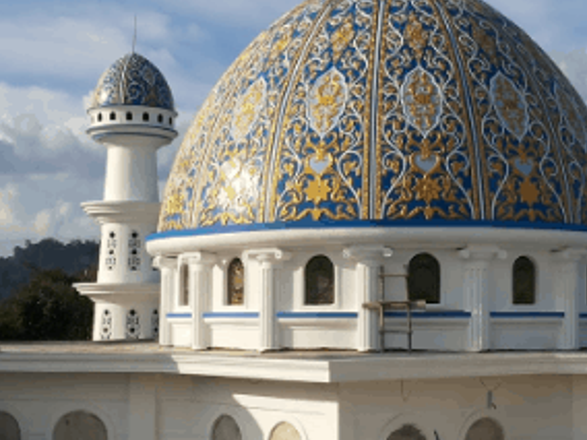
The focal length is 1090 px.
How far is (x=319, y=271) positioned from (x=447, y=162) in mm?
3219

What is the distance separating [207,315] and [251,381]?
2825mm

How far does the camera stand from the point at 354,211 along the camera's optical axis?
20.3m

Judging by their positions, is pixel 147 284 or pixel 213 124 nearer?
pixel 213 124

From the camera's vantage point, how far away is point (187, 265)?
76.5 feet

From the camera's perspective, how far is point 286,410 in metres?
19.1

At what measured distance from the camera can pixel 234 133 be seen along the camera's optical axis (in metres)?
22.4

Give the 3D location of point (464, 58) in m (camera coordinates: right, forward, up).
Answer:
(3.43, 21.67, 3.24)

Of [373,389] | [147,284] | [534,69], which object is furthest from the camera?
[147,284]

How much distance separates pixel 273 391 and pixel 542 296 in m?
5.71

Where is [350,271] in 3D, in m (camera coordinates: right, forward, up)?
(1.08, 20.60, -0.98)

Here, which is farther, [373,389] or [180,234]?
[180,234]

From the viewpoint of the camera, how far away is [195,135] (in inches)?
957

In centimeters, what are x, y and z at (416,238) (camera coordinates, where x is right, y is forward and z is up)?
(229, 2012, -34)

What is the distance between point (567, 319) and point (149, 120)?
58.0 ft

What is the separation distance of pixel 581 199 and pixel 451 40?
13.7ft

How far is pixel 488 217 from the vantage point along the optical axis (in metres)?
20.3

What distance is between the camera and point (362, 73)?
21435mm

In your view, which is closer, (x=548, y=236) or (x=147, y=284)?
(x=548, y=236)

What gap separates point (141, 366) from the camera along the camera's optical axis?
21120 mm

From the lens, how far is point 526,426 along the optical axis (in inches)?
810

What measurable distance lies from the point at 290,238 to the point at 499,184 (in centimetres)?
409

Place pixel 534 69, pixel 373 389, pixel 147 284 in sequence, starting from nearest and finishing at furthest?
pixel 373 389 < pixel 534 69 < pixel 147 284
